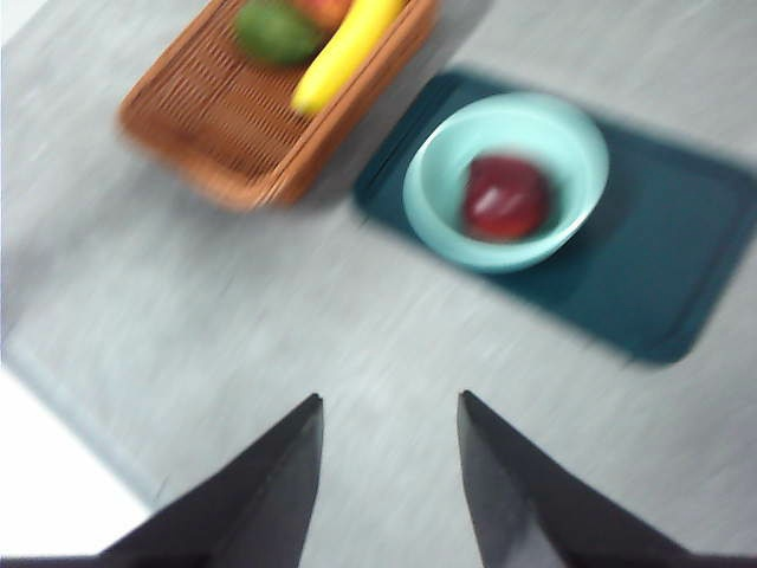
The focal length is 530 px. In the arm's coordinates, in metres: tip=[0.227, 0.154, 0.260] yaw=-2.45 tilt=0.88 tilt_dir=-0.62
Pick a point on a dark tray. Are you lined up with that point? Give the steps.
Dark tray: pixel (640, 277)
Going straight down, the gripper lands at: (498, 502)
Offset right in the picture ≈ 0.104 m
Offset up in the picture ≈ 0.135 m
Picture right, in the arm's axes = (cos(yaw), sin(yaw)) = (cos(-2.45), sin(-2.45)) = (-0.770, -0.638)
Picture up, in the arm's axes = (-sin(yaw), cos(yaw)) = (0.638, -0.770)
Move = offset right × picture right + offset up × picture up = 0.104 × (-0.770, -0.638) + 0.135 × (0.638, -0.770) = (0.006, -0.170) m
Target = tip + move = (0.227, 0.154) + (0.006, -0.170) = (0.233, -0.016) m
Length of the move = √(0.006² + (-0.170)²) = 0.170 m
Lined up (within 0.02 m)? 0.170 ≥ 0.02, so no
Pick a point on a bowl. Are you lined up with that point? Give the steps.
Bowl: pixel (539, 129)
Going straight down, the gripper lands at: (498, 502)
Offset right in the picture ≈ 0.053 m
Offset up in the picture ≈ 0.233 m
Picture right, in the arm's axes = (cos(yaw), sin(yaw)) = (cos(-2.45), sin(-2.45)) = (-0.770, -0.638)
Picture up, in the arm's axes = (-sin(yaw), cos(yaw)) = (0.638, -0.770)
Move = offset right × picture right + offset up × picture up = 0.053 × (-0.770, -0.638) + 0.233 × (0.638, -0.770) = (0.108, -0.213) m
Target = tip + move = (0.227, 0.154) + (0.108, -0.213) = (0.335, -0.059) m
Length of the move = √(0.108² + (-0.213)²) = 0.239 m
Lined up (within 0.02 m)? 0.239 ≥ 0.02, so no
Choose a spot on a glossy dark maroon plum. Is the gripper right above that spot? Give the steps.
Glossy dark maroon plum: pixel (505, 206)
Going straight down, the gripper lands at: (498, 502)
Offset right in the picture ≈ 0.025 m
Offset up in the picture ≈ 0.171 m
Picture right, in the arm's axes = (cos(yaw), sin(yaw)) = (cos(-2.45), sin(-2.45)) = (-0.770, -0.638)
Picture up, in the arm's axes = (-sin(yaw), cos(yaw)) = (0.638, -0.770)
Move = offset right × picture right + offset up × picture up = 0.025 × (-0.770, -0.638) + 0.171 × (0.638, -0.770) = (0.090, -0.148) m
Target = tip + move = (0.227, 0.154) + (0.090, -0.148) = (0.317, 0.006) m
Length of the move = √(0.090² + (-0.148)²) = 0.173 m
Lined up (within 0.02 m)? 0.173 ≥ 0.02, so no
